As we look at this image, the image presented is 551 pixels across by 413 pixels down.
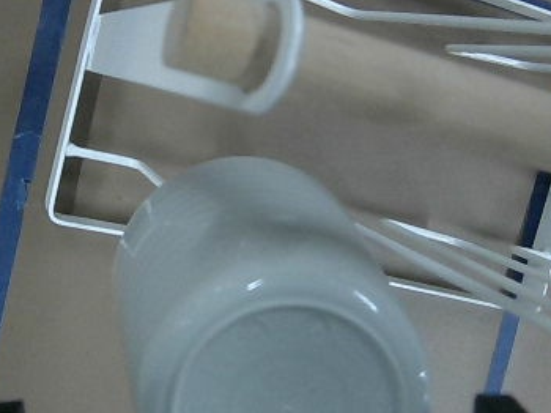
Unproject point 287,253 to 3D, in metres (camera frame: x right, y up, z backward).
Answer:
(0.002, -0.009, -0.144)

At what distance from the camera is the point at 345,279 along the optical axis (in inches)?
5.61

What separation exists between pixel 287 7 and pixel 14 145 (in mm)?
180

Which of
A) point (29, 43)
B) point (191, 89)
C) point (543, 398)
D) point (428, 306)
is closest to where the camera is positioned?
point (191, 89)

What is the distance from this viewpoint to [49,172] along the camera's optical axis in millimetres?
264

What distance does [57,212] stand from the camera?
267 mm

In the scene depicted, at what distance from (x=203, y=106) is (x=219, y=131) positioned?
0.039 ft

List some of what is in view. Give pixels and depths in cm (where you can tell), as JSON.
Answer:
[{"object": "white wire rack", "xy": [131, 44]}, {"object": "IKEA cup", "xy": [273, 377], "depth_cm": 14.2}, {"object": "wooden dowel", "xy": [438, 87], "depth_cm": 11.8}]

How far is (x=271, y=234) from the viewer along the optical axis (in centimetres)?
15.1

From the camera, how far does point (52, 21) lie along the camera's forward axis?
9.97 inches

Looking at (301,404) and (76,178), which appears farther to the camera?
(76,178)

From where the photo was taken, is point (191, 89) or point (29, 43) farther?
point (29, 43)

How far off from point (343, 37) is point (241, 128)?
0.18m

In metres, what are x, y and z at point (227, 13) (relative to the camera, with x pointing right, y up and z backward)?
(-0.007, 0.028, -0.103)

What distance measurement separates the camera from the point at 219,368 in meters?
0.14

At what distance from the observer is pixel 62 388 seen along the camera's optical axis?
0.28 metres

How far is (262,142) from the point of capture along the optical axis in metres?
0.29
